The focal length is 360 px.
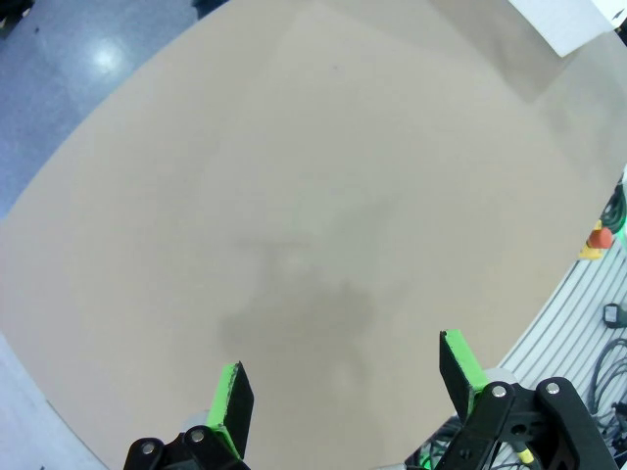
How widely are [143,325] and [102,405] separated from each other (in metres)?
0.133

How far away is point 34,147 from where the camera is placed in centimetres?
123.7

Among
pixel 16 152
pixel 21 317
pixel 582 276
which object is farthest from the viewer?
pixel 16 152

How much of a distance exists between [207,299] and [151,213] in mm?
118

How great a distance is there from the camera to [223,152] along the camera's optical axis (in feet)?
1.284

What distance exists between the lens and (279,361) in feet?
1.265

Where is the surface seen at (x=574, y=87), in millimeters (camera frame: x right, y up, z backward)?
(431, 256, -441)

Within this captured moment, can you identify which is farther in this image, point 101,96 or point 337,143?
point 101,96

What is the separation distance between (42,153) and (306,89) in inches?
58.91

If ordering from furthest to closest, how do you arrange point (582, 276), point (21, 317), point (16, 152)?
1. point (16, 152)
2. point (582, 276)
3. point (21, 317)

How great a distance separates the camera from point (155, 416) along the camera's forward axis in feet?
1.211

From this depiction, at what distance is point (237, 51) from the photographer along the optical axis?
0.398m

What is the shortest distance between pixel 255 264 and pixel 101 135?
259 millimetres

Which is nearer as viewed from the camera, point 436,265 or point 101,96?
point 436,265

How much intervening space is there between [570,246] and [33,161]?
1880mm

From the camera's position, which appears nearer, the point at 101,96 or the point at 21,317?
the point at 21,317

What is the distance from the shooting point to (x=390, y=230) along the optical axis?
403 millimetres

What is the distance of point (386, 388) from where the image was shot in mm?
394

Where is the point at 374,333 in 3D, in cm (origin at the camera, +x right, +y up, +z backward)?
(6.8, -10.6, -39.6)

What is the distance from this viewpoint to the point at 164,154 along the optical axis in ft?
1.265

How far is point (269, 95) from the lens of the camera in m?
0.398

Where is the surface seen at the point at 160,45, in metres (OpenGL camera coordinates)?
(-0.688, 0.868, -1.309)

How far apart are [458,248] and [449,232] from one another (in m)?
0.023
